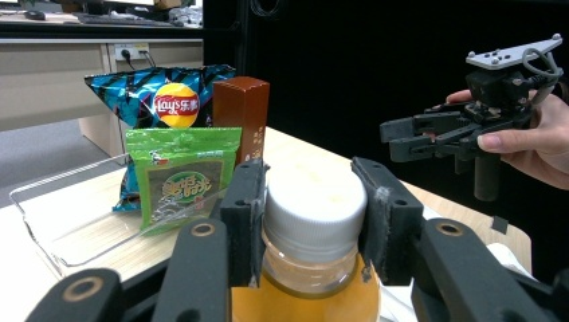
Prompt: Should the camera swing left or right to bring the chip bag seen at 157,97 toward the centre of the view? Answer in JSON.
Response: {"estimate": "left"}

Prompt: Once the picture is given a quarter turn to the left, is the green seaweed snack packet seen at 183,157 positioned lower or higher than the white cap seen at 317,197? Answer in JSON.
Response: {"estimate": "lower"}

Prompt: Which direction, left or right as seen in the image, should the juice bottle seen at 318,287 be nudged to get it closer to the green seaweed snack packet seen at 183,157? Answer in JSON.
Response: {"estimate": "left"}

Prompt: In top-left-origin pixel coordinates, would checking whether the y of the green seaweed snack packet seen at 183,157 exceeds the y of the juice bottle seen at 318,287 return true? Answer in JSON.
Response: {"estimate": "no"}

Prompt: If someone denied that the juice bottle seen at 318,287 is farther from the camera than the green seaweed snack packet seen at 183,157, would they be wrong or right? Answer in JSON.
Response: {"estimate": "right"}

